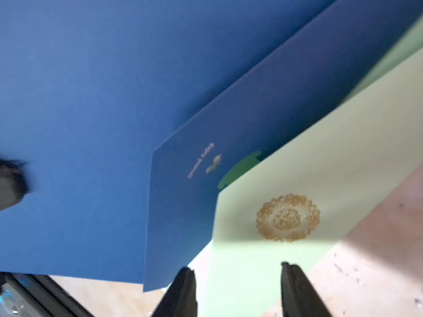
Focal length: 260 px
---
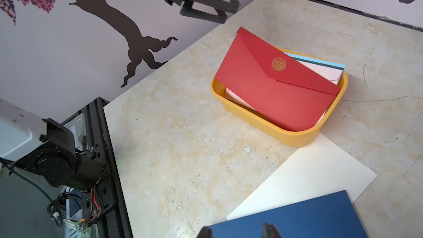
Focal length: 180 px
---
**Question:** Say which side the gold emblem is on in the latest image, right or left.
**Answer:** right

